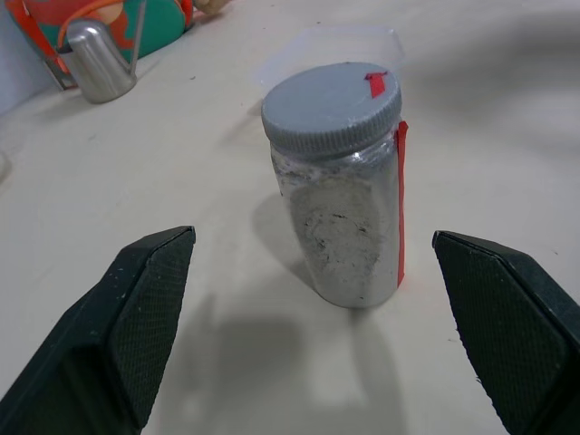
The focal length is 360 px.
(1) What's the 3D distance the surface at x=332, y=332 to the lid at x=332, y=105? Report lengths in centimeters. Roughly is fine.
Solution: 12
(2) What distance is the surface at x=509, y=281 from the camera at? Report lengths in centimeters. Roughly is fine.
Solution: 7
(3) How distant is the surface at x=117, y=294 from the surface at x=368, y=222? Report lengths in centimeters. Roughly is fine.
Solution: 10
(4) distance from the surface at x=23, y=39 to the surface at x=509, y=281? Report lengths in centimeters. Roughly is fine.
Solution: 76
